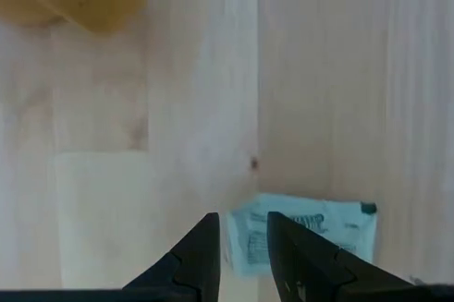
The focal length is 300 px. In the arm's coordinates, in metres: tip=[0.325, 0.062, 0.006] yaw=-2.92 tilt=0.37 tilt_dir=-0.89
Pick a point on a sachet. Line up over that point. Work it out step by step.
Sachet: at (342, 223)
Going straight down, the gripper lands at: (243, 214)
Offset right in the image ≈ 0.038 m
Offset up in the image ≈ -0.002 m
Image right, in the arm's axes = (cos(yaw), sin(yaw)) = (cos(-2.92), sin(-2.92)) = (-0.976, -0.220)
Image up, in the arm's axes = (-sin(yaw), cos(yaw)) = (0.220, -0.976)
Move = offset right * image right + offset up * image up = 0.038 * (-0.976, -0.220) + (-0.002) * (0.220, -0.976) = (-0.038, -0.006) m
Target = tip + move = (0.325, 0.062) + (-0.038, -0.006) = (0.287, 0.056) m
Length of the move = sqrt((-0.038)^2 + (-0.006)^2) = 0.038 m
Lined up already (within 0.02 m)? 0.038 >= 0.02, so no
